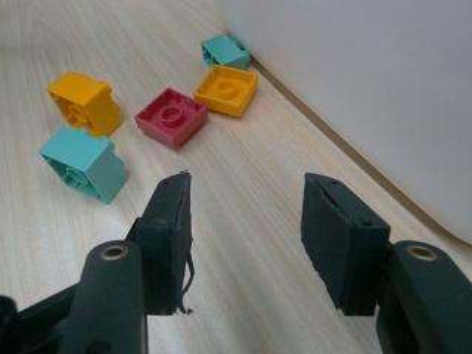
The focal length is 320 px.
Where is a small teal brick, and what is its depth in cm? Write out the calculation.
Location: (224, 50)
Endpoints: (202, 48), (248, 52)
Size in pixels = sqrt((248 - 202)^2 + (52 - 48)^2) = 46 px
Actual size ≈ 3.2 cm
Depth = focal length * actual size / size in pixels = 320 * 3.2 / 46 = 22.3 cm
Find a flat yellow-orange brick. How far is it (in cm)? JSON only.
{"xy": [227, 89], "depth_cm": 20.9}
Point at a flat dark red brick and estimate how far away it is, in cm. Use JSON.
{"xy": [170, 117], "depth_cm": 20.0}
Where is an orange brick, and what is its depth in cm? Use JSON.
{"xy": [84, 103], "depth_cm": 17.7}
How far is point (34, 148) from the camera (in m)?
0.20
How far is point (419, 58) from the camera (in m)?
0.11
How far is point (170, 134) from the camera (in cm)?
19.0
